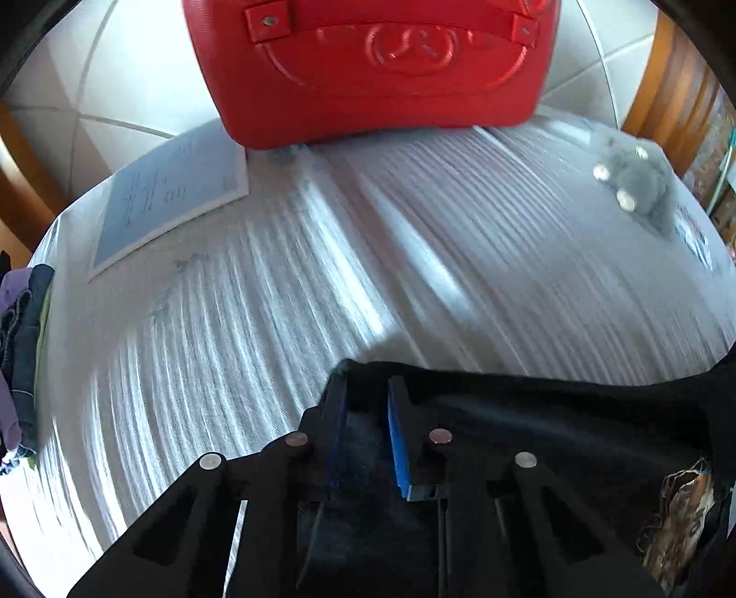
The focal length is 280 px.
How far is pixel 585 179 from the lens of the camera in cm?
20.1

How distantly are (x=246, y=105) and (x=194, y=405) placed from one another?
0.684 ft

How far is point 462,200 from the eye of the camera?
7.01 inches

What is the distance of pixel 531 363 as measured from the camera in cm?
13.2

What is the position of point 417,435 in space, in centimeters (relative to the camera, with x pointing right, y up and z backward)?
(1.6, -3.8, -7.9)

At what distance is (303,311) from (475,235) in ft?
0.379

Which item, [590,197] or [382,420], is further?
[590,197]

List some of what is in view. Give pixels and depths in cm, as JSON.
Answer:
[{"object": "bed", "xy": [276, 299], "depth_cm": 15.3}, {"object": "black garment", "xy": [552, 428], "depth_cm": 11.4}]

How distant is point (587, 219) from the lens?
0.573 ft

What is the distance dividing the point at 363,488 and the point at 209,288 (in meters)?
0.142

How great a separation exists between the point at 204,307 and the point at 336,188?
0.118 meters

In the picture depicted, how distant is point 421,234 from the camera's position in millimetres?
168

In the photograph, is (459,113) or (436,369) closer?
(436,369)

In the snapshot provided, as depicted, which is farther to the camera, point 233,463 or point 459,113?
point 459,113

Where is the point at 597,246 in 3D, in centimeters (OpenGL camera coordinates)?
(18.5, 5.1, -16.4)

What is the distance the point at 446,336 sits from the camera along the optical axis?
5.53 inches

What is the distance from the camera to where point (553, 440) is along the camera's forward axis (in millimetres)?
113

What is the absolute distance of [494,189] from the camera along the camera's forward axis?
0.184 metres
